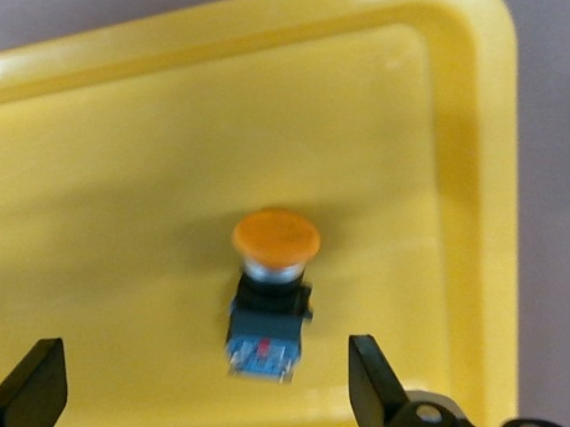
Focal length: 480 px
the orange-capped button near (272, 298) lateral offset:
right: 27 mm
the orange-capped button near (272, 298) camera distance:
220 mm
